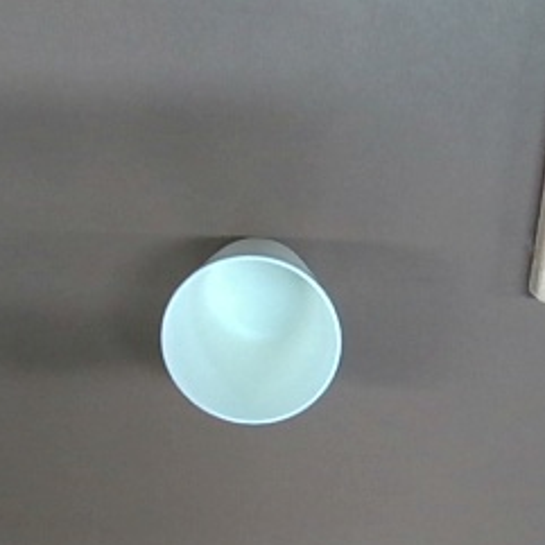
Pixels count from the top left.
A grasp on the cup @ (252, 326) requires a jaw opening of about 81 mm.
